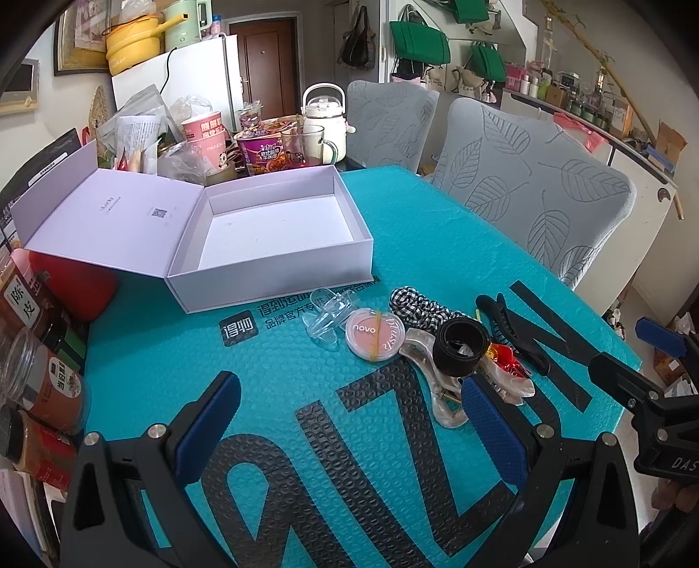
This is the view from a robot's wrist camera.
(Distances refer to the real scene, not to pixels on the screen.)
[request] how far apart the point at (572,298) and the point at (392,206)
Round it.
[reply] 12 in
[request] What's the distance from my viewpoint to the point at (464,465)? Round it.
[reply] Roughly 7 in from the viewpoint.
[request] Is the point at (392,206) more remote from the camera than the point at (553,365)? Yes or no?
[reply] Yes
[request] Find the distance between the point at (464,465) and the point at (428,188). Round it.
[reply] Around 17 in.
[request] Camera distance of the point at (261,372)? Round it.
[reply] It's 9 in away.
[request] What depth would a depth sensor at the camera report for the point at (428,188)? Round it.
[reply] About 18 in from the camera.
[request] what depth is the point at (179,102) at
Round it.
[reply] Approximately 19 in.
[request] At what distance from the camera does the point at (572,298) appear? Round it.
[reply] Roughly 11 in from the viewpoint.
